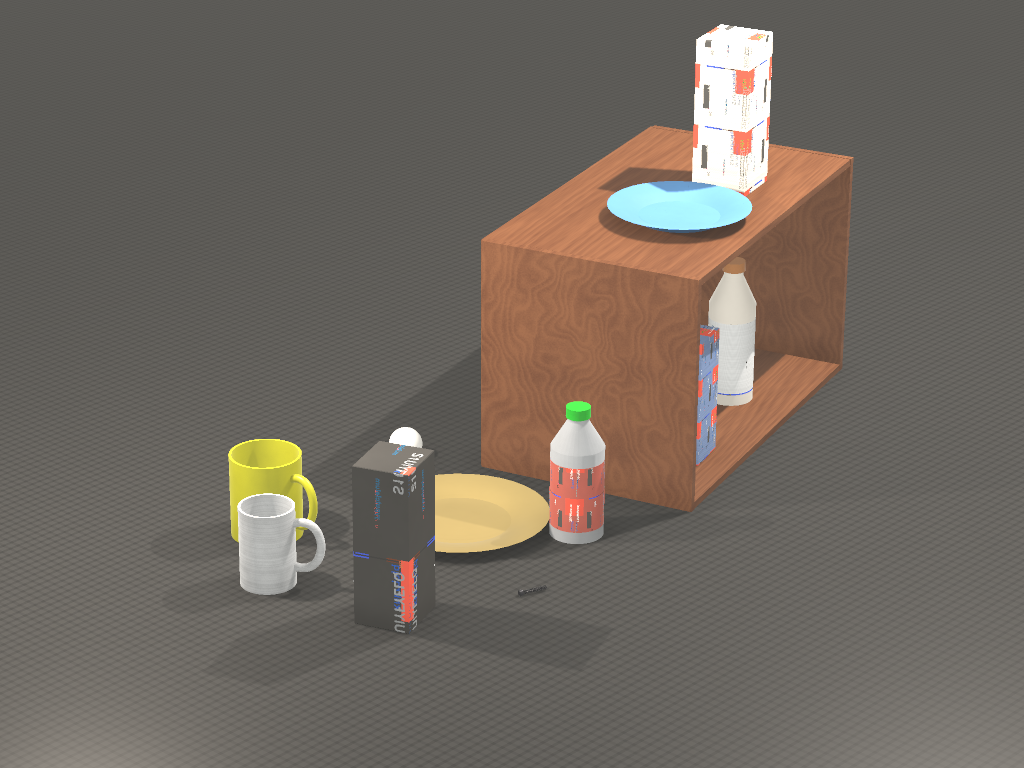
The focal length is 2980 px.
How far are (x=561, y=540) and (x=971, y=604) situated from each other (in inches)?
19.63

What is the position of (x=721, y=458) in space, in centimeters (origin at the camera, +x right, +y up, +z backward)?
(26.7, -9.5, -380.7)

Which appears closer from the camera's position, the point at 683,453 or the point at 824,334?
the point at 683,453

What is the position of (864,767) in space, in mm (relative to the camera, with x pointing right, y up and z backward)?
(368, -400, -3116)

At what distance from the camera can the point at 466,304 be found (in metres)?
4.319

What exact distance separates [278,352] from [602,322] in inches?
26.23

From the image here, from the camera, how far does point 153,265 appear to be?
14.623 ft

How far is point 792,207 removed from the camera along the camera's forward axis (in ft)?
12.500

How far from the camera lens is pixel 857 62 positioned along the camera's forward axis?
17.830ft

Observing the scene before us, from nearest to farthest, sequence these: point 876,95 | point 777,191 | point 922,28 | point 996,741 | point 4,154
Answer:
1. point 996,741
2. point 777,191
3. point 4,154
4. point 876,95
5. point 922,28

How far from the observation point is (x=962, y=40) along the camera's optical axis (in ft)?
18.267

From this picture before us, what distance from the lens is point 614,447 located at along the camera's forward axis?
12.139 ft

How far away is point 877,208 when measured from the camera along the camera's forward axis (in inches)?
185.40

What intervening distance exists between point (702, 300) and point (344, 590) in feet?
2.932

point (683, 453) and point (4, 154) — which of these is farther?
point (4, 154)

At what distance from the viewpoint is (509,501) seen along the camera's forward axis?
3687 mm

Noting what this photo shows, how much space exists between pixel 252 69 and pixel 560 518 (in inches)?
78.49

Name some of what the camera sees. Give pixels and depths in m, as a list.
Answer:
- plate (485, 513): 3.666 m
- box (732, 108): 3.796 m
